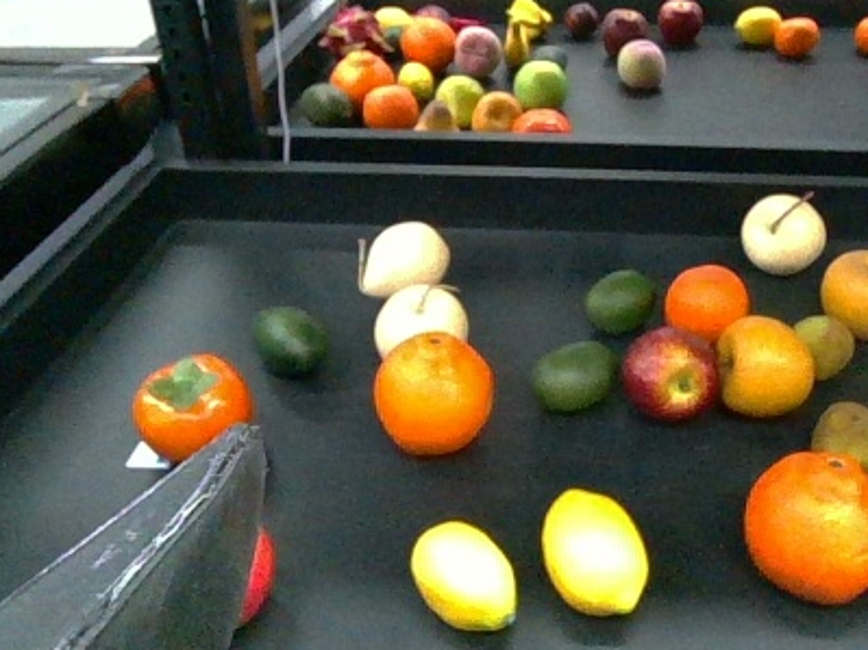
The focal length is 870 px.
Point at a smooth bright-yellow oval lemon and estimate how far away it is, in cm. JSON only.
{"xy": [592, 548], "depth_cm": 58.0}
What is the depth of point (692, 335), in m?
0.767
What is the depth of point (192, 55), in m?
1.021
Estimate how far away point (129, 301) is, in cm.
93.6
